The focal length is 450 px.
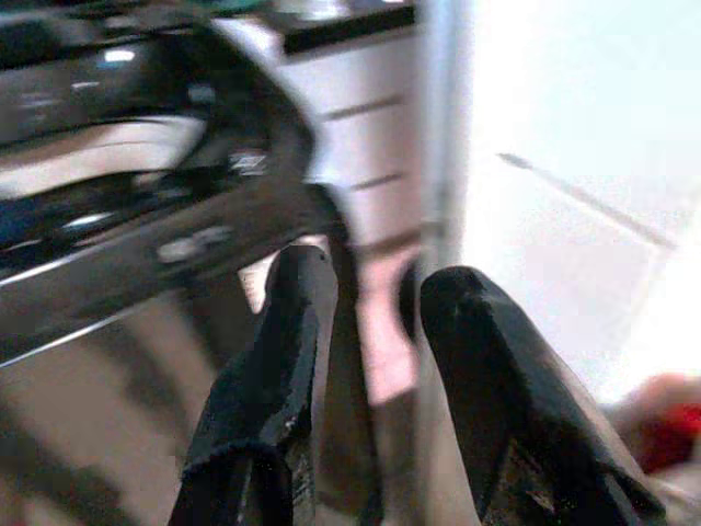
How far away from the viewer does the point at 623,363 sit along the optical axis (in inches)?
8.62

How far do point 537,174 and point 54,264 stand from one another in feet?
0.927

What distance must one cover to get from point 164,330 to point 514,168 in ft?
0.852

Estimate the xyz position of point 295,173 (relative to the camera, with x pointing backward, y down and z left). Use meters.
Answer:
(-0.318, -0.060, 0.039)

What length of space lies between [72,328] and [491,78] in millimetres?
299

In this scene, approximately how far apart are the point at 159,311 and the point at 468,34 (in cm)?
26.3

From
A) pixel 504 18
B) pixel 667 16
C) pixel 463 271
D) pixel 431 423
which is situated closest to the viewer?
pixel 463 271

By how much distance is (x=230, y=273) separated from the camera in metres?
0.319

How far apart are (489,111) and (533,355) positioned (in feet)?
0.674

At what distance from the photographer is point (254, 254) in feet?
1.049

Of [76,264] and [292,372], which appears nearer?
[292,372]

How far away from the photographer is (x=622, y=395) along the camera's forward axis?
238 millimetres

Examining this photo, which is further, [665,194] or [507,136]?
[507,136]

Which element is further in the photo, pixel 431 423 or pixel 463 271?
pixel 431 423

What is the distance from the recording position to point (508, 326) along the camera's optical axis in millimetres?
72

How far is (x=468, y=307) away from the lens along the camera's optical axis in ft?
0.262

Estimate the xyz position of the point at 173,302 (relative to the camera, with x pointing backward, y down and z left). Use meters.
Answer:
(-0.313, 0.032, 0.124)

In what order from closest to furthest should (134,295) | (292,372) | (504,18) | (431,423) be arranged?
(292,372) < (504,18) < (134,295) < (431,423)

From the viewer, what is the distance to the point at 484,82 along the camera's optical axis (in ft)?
0.777

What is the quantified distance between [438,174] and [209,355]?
0.739 ft

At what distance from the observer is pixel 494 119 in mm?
241

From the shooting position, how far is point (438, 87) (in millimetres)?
275

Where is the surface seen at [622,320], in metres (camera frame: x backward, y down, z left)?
(-0.207, 0.030, -0.129)
